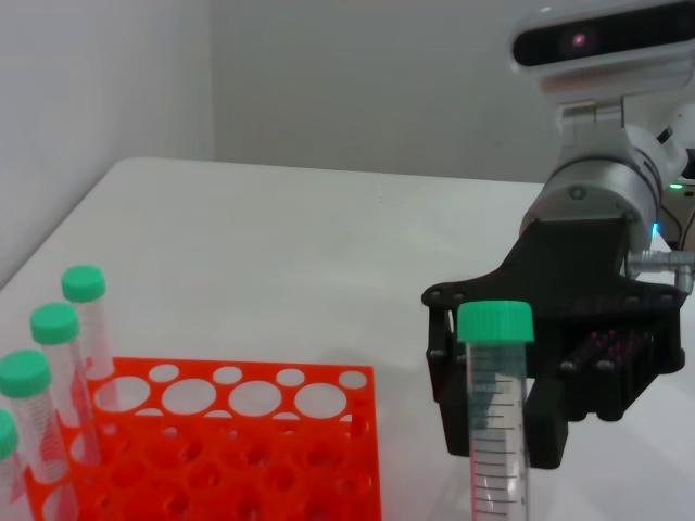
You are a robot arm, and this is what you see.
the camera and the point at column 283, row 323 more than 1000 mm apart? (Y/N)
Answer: N
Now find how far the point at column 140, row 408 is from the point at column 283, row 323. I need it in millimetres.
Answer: 180
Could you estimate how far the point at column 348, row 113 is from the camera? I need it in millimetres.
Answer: 1137
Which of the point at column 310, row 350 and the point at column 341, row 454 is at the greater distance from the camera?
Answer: point at column 310, row 350
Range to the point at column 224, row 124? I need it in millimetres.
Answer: 1154
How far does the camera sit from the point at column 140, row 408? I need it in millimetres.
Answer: 352
